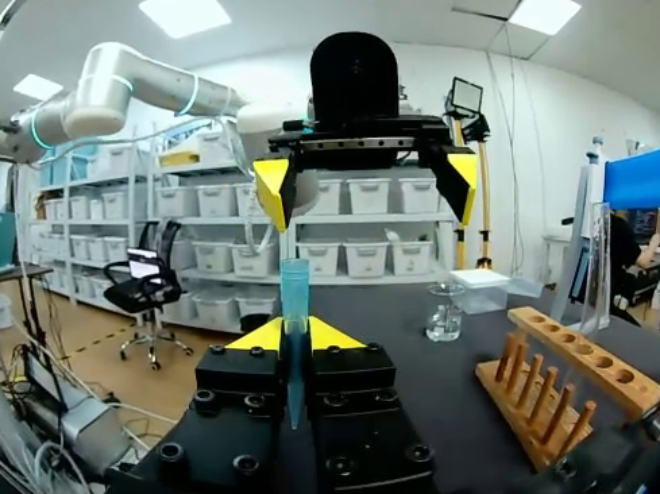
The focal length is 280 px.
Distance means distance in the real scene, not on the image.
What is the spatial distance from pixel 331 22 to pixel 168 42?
5.106 feet

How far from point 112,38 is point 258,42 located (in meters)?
1.467

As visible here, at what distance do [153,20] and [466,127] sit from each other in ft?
9.052

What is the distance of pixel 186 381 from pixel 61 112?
5.079 feet

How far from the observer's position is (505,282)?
0.507 metres

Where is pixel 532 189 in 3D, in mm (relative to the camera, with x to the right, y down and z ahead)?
(1981, -479, 2208)

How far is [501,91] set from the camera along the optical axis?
2141 millimetres

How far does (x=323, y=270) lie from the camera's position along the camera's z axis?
193.9cm

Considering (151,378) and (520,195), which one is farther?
(520,195)

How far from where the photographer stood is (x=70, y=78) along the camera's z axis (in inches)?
71.43

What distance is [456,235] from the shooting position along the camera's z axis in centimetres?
177.2

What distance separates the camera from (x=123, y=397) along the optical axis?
1069mm

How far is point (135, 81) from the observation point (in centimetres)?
38.9

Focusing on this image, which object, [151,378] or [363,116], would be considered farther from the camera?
[151,378]

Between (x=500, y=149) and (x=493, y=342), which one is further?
(x=500, y=149)

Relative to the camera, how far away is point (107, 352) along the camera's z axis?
4.820 ft

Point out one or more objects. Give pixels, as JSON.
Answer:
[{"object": "clear glass beaker", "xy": [443, 312]}]

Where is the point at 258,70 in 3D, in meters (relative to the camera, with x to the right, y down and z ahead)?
(-0.659, -1.691, 2.306)
